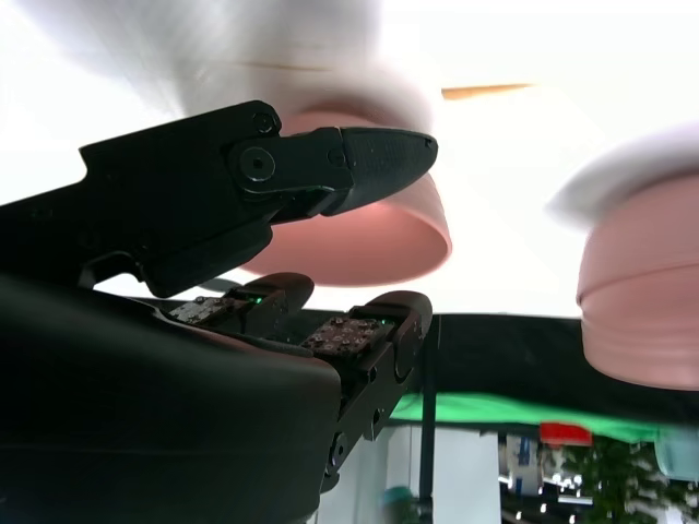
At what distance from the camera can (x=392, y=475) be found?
1.711 m

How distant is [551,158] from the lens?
0.229m

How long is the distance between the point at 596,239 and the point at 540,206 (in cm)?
4.4

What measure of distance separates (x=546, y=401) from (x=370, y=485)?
989 millimetres

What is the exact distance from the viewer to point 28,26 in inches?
6.42

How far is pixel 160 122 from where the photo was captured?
21.5cm

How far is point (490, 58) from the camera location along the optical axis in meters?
0.167

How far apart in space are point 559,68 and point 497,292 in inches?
12.64

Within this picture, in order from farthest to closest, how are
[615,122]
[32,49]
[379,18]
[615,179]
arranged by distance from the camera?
[615,179] > [615,122] > [32,49] > [379,18]

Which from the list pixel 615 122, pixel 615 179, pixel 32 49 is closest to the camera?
pixel 32 49

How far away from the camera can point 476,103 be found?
192 millimetres

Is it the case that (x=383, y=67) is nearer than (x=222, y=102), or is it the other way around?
(x=383, y=67)

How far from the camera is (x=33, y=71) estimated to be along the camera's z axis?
0.186m

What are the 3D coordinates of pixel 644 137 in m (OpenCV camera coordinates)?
(0.142, -0.062, 0.207)

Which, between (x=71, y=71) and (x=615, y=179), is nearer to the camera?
(x=71, y=71)

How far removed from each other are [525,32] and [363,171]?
0.102m

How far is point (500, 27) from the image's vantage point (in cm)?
15.4

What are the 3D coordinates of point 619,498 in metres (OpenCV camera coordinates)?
(1.902, 1.665, 3.027)

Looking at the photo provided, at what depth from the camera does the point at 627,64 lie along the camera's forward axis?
16.6 cm

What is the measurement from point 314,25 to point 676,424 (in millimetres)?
1001

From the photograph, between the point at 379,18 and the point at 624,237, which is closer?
the point at 379,18

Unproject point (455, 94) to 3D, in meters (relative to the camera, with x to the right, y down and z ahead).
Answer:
(0.045, -0.074, 0.187)

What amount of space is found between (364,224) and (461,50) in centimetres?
9.1
